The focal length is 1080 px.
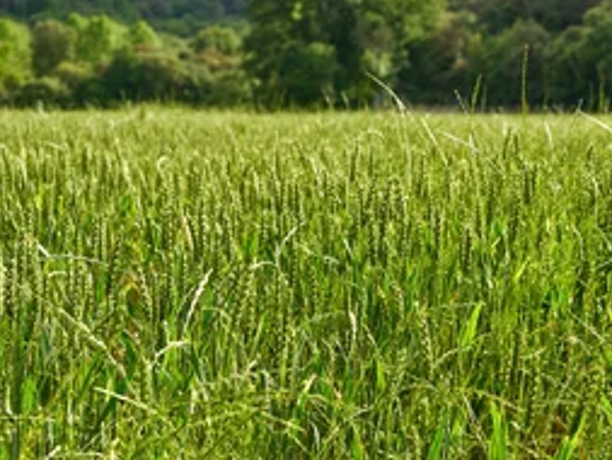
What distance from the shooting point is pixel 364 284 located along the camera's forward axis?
7.48ft

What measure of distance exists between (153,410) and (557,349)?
0.90 m

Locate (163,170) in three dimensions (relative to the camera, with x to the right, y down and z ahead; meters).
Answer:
(-0.49, -0.20, 3.70)

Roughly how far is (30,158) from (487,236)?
2.43 meters

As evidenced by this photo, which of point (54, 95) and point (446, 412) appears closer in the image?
point (446, 412)

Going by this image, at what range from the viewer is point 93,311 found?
221cm

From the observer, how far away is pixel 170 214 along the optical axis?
2.92m

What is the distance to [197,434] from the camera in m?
1.72

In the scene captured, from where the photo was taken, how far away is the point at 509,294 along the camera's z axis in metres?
2.42

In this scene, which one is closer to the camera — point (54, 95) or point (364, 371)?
point (364, 371)

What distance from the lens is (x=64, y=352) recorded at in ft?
6.37

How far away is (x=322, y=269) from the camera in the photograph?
8.28 feet

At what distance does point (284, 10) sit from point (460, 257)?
226 feet

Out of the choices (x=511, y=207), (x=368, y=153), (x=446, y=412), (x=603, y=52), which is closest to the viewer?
(x=446, y=412)

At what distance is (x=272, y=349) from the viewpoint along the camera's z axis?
2.02 metres

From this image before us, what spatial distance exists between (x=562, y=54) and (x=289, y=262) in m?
65.7

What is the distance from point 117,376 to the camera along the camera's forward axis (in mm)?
2121

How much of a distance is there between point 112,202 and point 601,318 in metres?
1.56

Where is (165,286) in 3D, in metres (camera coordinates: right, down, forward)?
(-0.29, 0.12, 2.19)

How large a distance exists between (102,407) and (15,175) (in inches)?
78.8

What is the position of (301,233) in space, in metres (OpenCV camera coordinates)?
(-0.01, 0.01, 2.72)

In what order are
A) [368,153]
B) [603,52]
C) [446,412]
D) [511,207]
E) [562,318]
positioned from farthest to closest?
[603,52] → [368,153] → [511,207] → [562,318] → [446,412]

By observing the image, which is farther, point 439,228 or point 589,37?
point 589,37
